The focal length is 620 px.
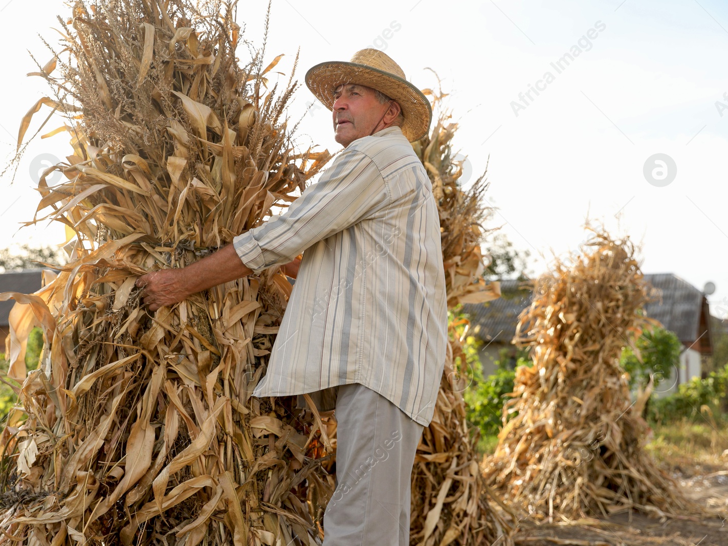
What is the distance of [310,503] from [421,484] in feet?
3.31

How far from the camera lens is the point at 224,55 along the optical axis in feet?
7.07

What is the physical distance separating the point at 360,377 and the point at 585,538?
3.03m

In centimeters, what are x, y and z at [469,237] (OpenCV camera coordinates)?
(58, -20, 343)

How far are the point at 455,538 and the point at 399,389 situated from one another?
1.61 m

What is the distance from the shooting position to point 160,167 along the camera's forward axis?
206 centimetres

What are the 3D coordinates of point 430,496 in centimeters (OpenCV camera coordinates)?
(34, 113, 315)

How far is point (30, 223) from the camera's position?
6.67 feet

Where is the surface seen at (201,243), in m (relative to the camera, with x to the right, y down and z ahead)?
(-0.55, -0.10, 2.08)

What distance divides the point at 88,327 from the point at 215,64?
3.24 ft

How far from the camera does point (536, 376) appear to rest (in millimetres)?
5256

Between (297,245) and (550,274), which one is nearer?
(297,245)

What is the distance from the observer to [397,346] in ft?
6.27

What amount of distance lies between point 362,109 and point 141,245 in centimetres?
94

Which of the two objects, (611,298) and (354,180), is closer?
(354,180)

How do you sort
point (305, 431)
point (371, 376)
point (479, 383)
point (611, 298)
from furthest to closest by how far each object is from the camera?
point (479, 383) > point (611, 298) > point (305, 431) > point (371, 376)

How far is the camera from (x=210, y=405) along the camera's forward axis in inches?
76.9

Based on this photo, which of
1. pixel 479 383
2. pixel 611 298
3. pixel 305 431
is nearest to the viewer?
pixel 305 431

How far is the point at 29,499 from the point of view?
190 cm

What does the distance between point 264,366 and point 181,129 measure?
2.77 ft

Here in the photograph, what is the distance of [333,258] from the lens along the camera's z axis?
78.3 inches

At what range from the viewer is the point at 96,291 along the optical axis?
2.06m
